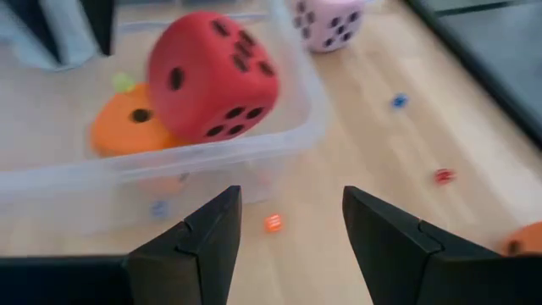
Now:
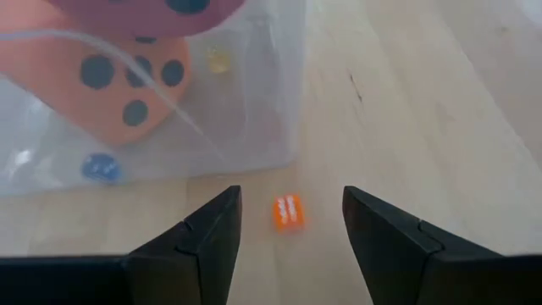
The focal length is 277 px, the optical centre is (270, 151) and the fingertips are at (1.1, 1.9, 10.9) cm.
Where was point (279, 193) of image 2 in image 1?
[266, 215]
